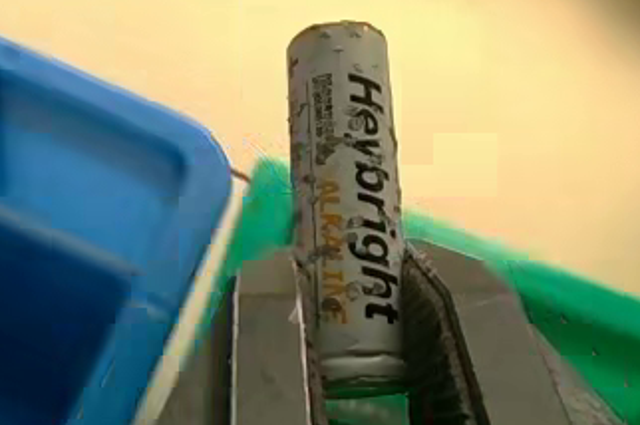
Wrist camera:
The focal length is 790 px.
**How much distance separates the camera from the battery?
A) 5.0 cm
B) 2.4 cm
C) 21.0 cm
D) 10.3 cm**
D

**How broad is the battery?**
1.3 cm

